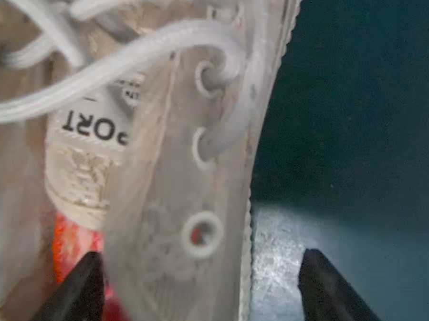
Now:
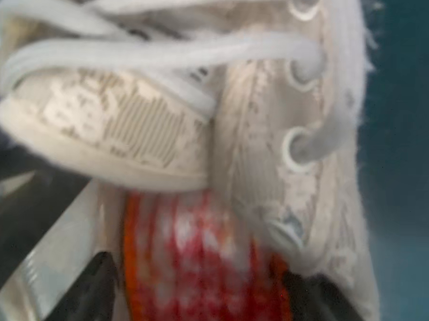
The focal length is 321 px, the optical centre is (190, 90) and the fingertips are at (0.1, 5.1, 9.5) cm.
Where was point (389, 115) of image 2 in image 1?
[350, 104]
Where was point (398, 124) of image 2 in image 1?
[359, 112]
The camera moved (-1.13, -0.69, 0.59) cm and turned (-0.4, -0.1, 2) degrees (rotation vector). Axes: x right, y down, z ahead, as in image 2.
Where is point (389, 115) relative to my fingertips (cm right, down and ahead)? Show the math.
Same point in image 1: (350, 104)
Lens distortion: small
Corrected for the turn = (350, 104) rotated by (0.4, 0.1, -2) degrees = (351, 96)
Parallax in x = 351 - 389 = -38 px
Pixels from centre = 351 - 190 = 161 px
Depth = (focal length * move right - pixels from centre * move ahead) / parallax = (321 * (-1.13) - 161 * 0.59) / (-38) = (-362.73 - 94.99) / (-38) = -457.72 / (-38) = 12.0 cm
Right of the camera = (x - centre x) * depth / focal length = (389 - 190) * 12.0 / 321 = 7.4 cm
Down from the camera = (y - centre y) * depth / focal length = (115 - 90) * 12.0 / 321 = 0.9 cm
Offset = (right, down, depth) - fingertips = (7.4, 0.9, 12.0) - (0.1, 5.1, 9.5) = (7.3, -4.2, 2.5) cm
If I closed now, would that point be between the fingertips? no
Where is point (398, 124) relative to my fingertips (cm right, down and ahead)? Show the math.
Same point in image 1: (359, 112)
Lens distortion: small
Corrected for the turn = (359, 112) rotated by (0.4, 0.1, -2) degrees = (360, 104)
Parallax in x = 360 - 398 = -38 px
Pixels from centre = 360 - 190 = 170 px
Depth = (focal length * move right - pixels from centre * move ahead) / parallax = (321 * (-1.13) - 170 * 0.59) / (-38) = (-362.73 - 100.3) / (-38) = -463.03 / (-38) = 12.2 cm
Right of the camera = (x - centre x) * depth / focal length = (398 - 190) * 12.2 / 321 = 7.9 cm
Down from the camera = (y - centre y) * depth / focal length = (124 - 90) * 12.2 / 321 = 1.3 cm
Offset = (right, down, depth) - fingertips = (7.9, 1.3, 12.2) - (0.1, 5.1, 9.5) = (7.8, -3.8, 2.7) cm
If I closed now, would that point be between the fingertips? no
